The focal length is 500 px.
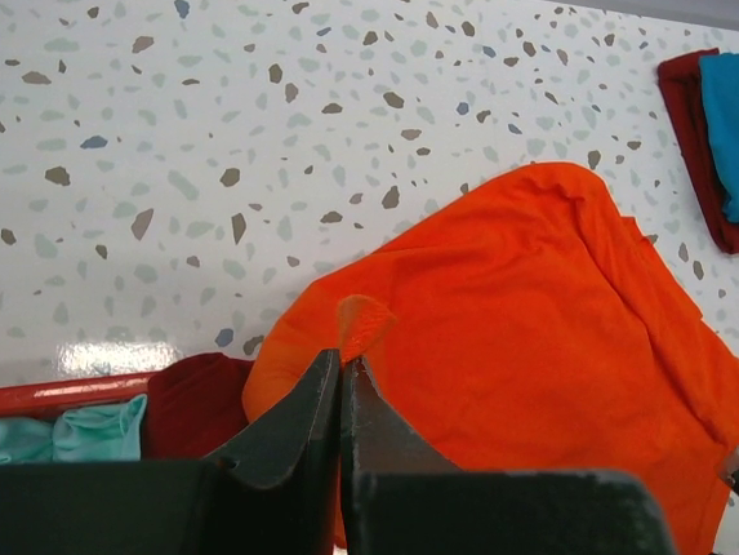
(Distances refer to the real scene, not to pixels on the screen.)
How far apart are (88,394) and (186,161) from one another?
0.207 meters

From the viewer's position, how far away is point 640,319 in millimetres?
458

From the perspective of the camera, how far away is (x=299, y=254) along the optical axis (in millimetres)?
418

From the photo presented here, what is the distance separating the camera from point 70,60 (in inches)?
16.41

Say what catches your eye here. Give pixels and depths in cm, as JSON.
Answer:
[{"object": "cloth", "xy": [530, 301], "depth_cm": 44.7}]

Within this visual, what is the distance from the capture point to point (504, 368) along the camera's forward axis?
422 mm

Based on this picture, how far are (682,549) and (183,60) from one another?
60.7 centimetres

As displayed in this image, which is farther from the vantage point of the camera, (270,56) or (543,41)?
(543,41)

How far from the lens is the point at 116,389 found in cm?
29.4

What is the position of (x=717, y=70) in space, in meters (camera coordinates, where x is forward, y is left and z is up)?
(0.527, -0.369, 0.220)

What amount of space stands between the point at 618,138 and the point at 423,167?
0.755 ft

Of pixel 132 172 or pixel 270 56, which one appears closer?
pixel 132 172

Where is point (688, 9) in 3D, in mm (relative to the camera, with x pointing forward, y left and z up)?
(618, -396, 333)

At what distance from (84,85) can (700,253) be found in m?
0.607

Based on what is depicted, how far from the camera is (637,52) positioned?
1.889 feet

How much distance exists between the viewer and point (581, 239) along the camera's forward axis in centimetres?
47.6

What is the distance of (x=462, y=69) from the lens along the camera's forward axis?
509 millimetres

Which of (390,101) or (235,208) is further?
(390,101)
